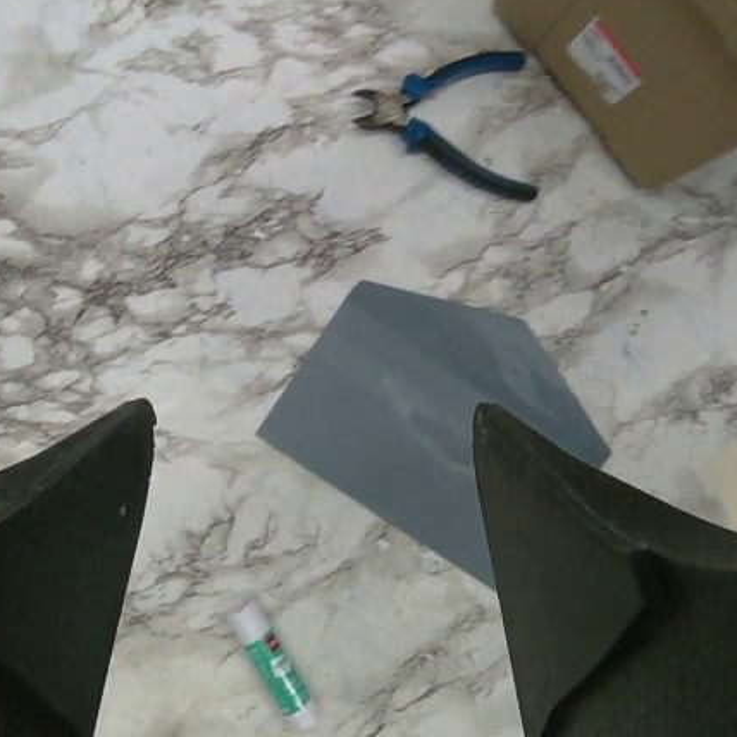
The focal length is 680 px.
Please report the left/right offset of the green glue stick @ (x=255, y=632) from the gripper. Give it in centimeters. 4.5 cm left.
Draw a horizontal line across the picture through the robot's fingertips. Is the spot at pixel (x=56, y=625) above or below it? Below.
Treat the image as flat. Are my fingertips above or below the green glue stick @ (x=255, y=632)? Above.
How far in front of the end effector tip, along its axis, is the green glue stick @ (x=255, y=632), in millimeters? 38 mm.
